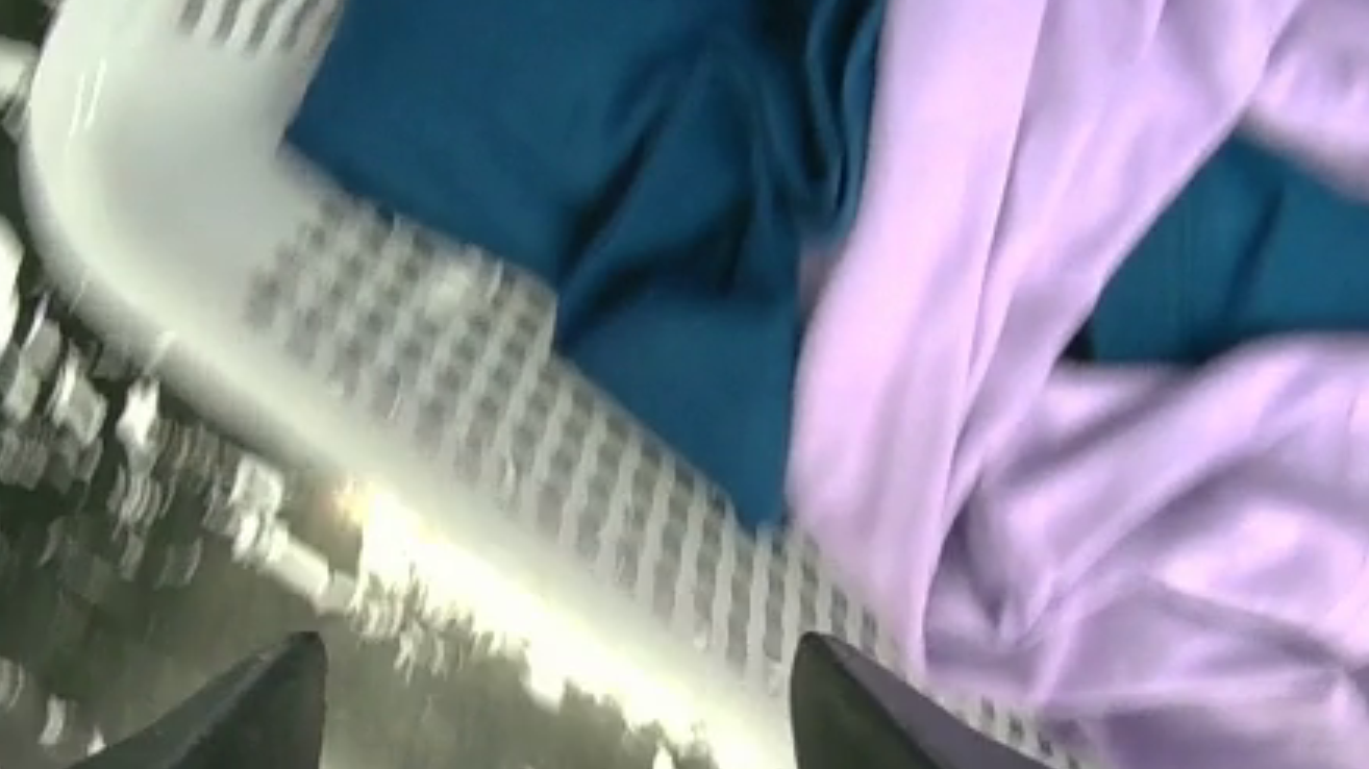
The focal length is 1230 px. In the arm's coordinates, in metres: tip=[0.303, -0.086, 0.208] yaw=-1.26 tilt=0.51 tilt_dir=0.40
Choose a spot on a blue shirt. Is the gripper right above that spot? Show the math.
Blue shirt: pixel (620, 89)
Spot straight below the gripper: (591, 371)
Offset right in the picture ≈ 0.006 m
Offset up in the picture ≈ 0.062 m
Picture right, in the arm's axes = (cos(yaw), sin(yaw)) = (cos(-1.26), sin(-1.26)) = (0.306, -0.952)
Picture up, in the arm's axes = (-sin(yaw), cos(yaw)) = (0.952, 0.306)
Move = offset right × picture right + offset up × picture up = 0.006 × (0.306, -0.952) + 0.062 × (0.952, 0.306) = (0.061, 0.013) m
Goal = tip + move = (0.303, -0.086) + (0.061, 0.013) = (0.364, -0.073) m
Length of the move = √(0.061² + 0.013²) = 0.062 m
Lined up (within 0.02 m)? 0.062 ≥ 0.02, so no
